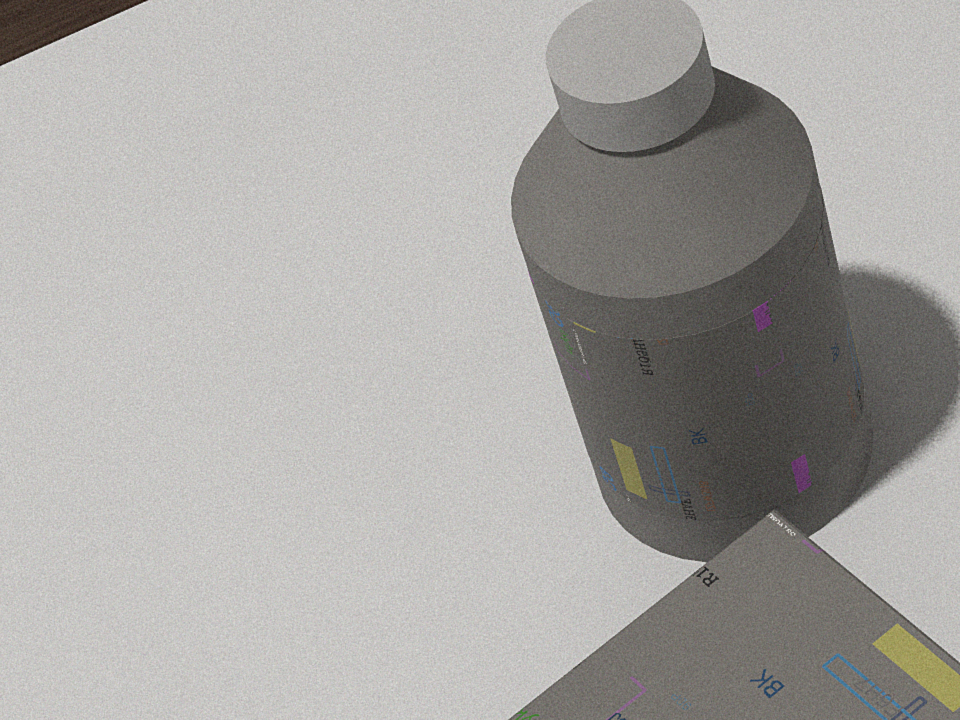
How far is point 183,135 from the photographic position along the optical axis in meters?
0.783

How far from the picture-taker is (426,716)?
25.65 inches

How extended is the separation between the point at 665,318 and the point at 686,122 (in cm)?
3.9

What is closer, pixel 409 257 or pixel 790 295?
pixel 790 295

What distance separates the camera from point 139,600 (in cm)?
68.9

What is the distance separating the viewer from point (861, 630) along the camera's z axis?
60.6 cm

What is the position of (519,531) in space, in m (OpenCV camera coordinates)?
(0.009, 0.037, 0.677)

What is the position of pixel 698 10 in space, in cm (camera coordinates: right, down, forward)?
(5.3, -8.6, 77.0)

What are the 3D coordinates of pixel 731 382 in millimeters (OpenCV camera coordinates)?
(49, 4, 616)

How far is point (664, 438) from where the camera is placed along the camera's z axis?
63.0 centimetres

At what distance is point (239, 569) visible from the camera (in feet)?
2.259

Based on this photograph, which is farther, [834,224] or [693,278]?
[834,224]

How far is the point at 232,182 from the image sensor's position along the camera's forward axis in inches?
30.25

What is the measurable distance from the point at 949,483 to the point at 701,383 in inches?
2.89

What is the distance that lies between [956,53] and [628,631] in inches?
7.61

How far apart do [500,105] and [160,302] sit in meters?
0.096

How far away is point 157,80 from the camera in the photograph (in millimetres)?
799

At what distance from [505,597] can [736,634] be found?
0.231ft

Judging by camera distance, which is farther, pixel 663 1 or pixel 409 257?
pixel 409 257

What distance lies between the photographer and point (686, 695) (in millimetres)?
606

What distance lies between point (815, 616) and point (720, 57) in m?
0.191
